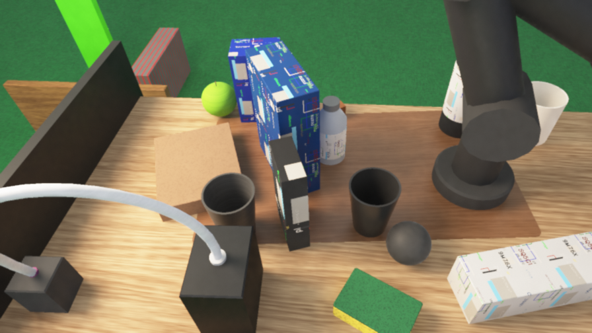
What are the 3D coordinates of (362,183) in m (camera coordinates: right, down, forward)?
(0.107, 0.027, 0.638)

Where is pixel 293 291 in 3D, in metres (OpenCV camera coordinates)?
(-0.004, 0.187, 0.594)

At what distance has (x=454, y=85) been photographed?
0.73m

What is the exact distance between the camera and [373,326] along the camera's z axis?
1.701ft

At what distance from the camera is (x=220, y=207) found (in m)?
0.65

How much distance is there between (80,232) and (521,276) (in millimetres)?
693

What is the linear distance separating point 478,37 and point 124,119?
2.395 feet

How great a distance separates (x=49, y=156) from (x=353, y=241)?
529 millimetres

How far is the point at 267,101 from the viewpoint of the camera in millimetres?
606

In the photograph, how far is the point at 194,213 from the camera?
27.48 inches

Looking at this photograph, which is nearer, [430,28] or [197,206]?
[197,206]

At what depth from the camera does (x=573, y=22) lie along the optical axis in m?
0.48

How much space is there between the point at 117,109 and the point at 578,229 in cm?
90.2

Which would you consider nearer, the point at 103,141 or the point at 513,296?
the point at 513,296

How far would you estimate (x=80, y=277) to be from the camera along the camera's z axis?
616 mm

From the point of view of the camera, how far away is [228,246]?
51.0 cm

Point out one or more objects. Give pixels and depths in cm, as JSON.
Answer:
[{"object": "cup", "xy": [230, 199], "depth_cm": 65.2}, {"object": "box", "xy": [192, 165], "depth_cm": 73.3}, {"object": "bottle", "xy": [332, 131], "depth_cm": 70.2}]

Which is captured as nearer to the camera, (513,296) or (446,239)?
(513,296)
